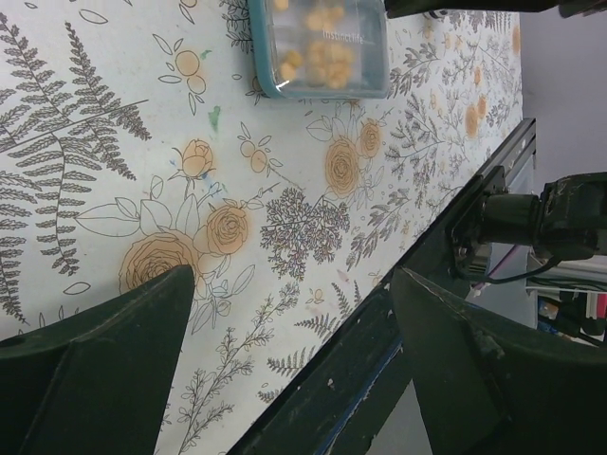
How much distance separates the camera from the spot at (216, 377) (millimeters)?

Roughly 199 millimeters.

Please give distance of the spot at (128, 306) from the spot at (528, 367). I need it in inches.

Roughly 3.6 inches.

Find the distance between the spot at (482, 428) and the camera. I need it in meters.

Roughly 0.079 meters.

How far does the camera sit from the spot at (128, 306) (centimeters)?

Roughly 9.9 centimeters.

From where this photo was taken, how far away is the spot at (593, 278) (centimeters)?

Roughly 63.6 centimeters.

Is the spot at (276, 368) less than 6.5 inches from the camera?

No.

